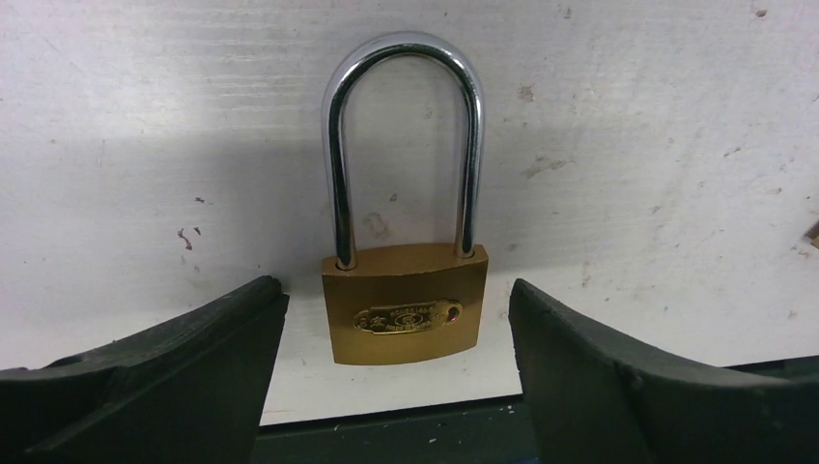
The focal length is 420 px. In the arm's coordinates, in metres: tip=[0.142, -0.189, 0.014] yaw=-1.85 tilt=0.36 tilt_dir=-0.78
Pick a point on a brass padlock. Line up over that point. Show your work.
Brass padlock: at (405, 289)
Going straight down, the gripper lands at: (392, 284)
Gap right in the picture ≈ 0.004 m
Gap up in the picture ≈ 0.002 m
Picture right, in the arm's axes = (cos(yaw), sin(yaw)) = (cos(-1.85), sin(-1.85)) = (-0.276, -0.961)
Picture up, in the arm's axes = (-sin(yaw), cos(yaw)) = (0.961, -0.276)
Move = gap right × picture right + gap up × picture up = 0.004 × (-0.276, -0.961) + 0.002 × (0.961, -0.276) = (0.001, -0.004) m
New position = tip + move = (0.142, -0.189) + (0.001, -0.004) = (0.143, -0.193) m
Distance to move = √(0.001² + (-0.004)²) = 0.004 m
Lined up before the move (within 0.02 m)? 0.004 < 0.02, so yes
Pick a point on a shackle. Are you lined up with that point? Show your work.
Shackle: at (399, 43)
Going straight down, the gripper lands at: (392, 284)
Gap right in the picture ≈ 0.005 m
Gap up in the picture ≈ 0.078 m
Picture right, in the arm's axes = (cos(yaw), sin(yaw)) = (cos(-1.85), sin(-1.85)) = (-0.276, -0.961)
Picture up, in the arm's axes = (-sin(yaw), cos(yaw)) = (0.961, -0.276)
Move = gap right × picture right + gap up × picture up = 0.005 × (-0.276, -0.961) + 0.078 × (0.961, -0.276) = (0.074, -0.026) m
New position = tip + move = (0.142, -0.189) + (0.074, -0.026) = (0.216, -0.215) m
Distance to move = √(0.074² + (-0.026)²) = 0.078 m
Lined up (within 0.02 m)? 0.078 ≥ 0.02, so no
